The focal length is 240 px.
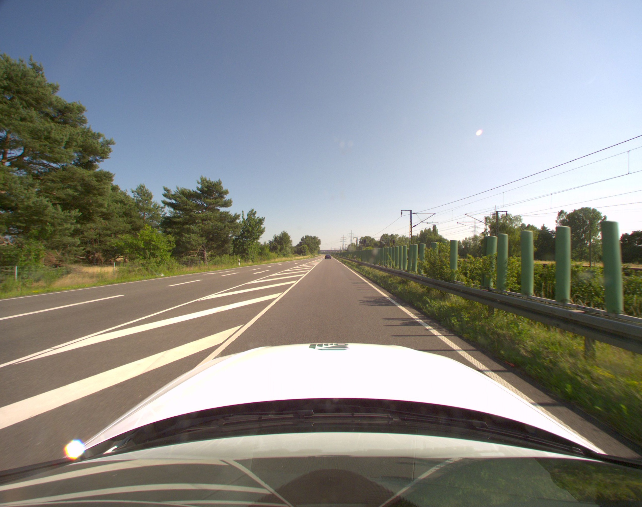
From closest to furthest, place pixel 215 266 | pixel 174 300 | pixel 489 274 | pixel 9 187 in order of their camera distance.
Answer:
pixel 489 274
pixel 174 300
pixel 9 187
pixel 215 266

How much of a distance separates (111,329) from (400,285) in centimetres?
958

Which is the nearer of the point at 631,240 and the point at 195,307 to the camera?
the point at 195,307

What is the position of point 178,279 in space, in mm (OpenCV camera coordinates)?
(-9674, 1784, 15830)

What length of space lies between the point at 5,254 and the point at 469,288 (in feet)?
73.4

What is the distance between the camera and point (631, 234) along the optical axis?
55.9 m

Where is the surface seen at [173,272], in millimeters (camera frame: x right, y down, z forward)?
(-13534, 1809, 21464)

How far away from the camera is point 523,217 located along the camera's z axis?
2530 inches

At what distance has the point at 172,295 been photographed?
9301 mm

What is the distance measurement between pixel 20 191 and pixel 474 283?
21767 millimetres

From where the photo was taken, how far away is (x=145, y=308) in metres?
6.98

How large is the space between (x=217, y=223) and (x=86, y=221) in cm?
1162

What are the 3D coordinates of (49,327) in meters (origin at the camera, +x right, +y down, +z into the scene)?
(-5.99, 1.62, 5.21)

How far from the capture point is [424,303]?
6.69 meters

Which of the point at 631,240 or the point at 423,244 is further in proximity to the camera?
the point at 631,240

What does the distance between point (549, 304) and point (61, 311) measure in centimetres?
1162

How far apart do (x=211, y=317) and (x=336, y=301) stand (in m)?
3.62

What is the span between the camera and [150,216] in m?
36.1

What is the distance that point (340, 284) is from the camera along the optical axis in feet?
39.5

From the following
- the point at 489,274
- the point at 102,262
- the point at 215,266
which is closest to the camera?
the point at 489,274

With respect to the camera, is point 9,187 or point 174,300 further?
point 9,187

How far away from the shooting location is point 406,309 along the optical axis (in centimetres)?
647

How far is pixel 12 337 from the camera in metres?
4.58
